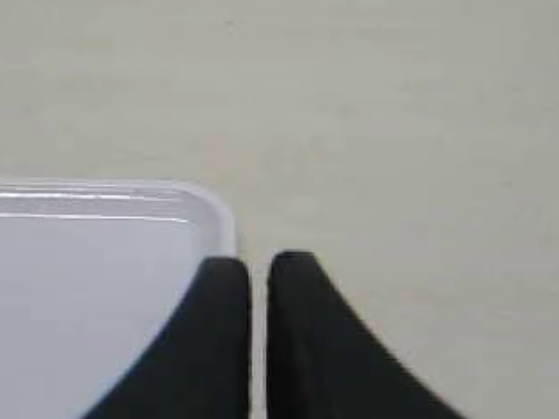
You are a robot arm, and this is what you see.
In this image, the depth of pixel (128, 201) is roughly 41.3 cm.
The z-distance from the camera to pixel (235, 229) is 40.8 cm.
The distance between the lens and pixel (48, 267) is 39.2 cm.
Between pixel (84, 36) and pixel (123, 187), the lens is nearest to pixel (123, 187).
A string stretched from pixel (378, 238) to pixel (235, 229) would measure 6.7 cm.
